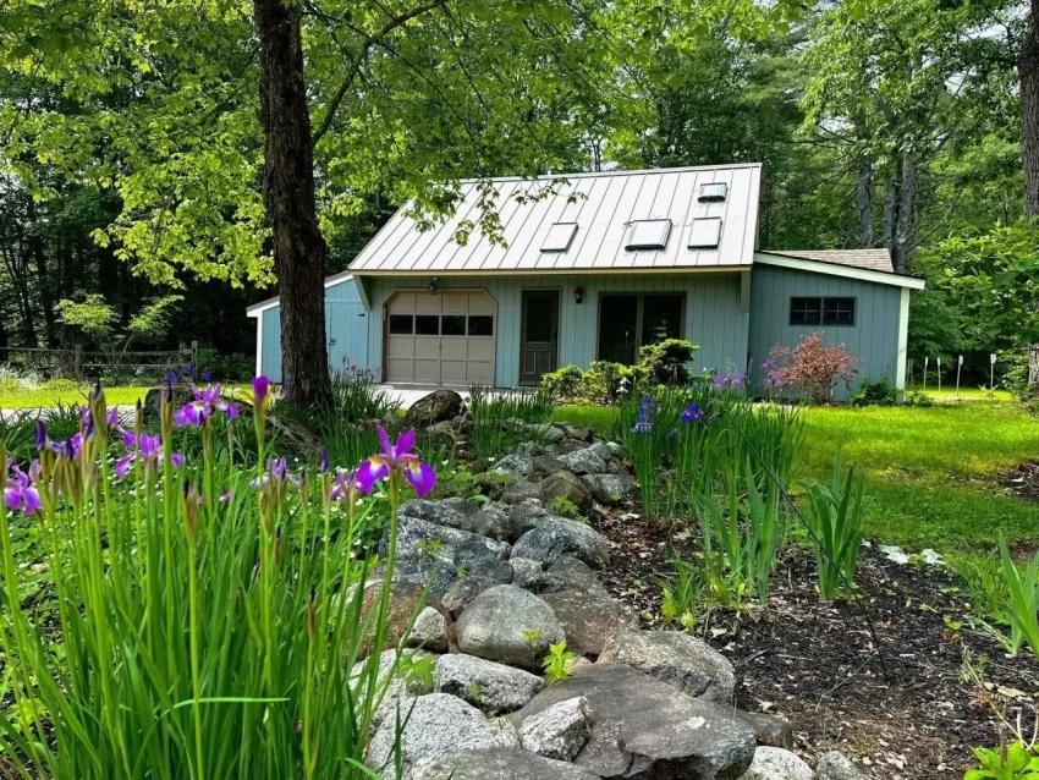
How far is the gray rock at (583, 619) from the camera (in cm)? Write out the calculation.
Opposite edges: (559, 591), (595, 657)
Physical span ≈ 22.7 cm
Apparent span = √((595 − 559)² + (657 − 591)²) = 75 px
Focal length ≈ 710 px
Depth = focal length × physical span / apparent span = 710 × 22.7 / 75 = 214.9 cm
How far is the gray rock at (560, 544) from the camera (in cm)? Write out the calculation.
Opposite edges: (512, 549), (608, 550)
Physical span ≈ 37.2 cm
Apparent span = √((608 − 512)² + (550 − 549)²) = 96 px
Depth = focal length × physical span / apparent span = 710 × 37.2 / 96 = 275.1 cm
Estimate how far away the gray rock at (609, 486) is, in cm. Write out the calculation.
Opposite edges: (588, 488), (632, 488)
Physical span ≈ 24.4 cm
Apparent span = 632 − 588 = 44 px
Depth = focal length × physical span / apparent span = 710 × 24.4 / 44 = 393.7 cm
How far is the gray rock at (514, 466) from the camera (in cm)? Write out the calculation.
Opposite edges: (491, 470), (533, 470)
Physical span ≈ 24.3 cm
Apparent span = 533 − 491 = 42 px
Depth = focal length × physical span / apparent span = 710 × 24.3 / 42 = 410.8 cm
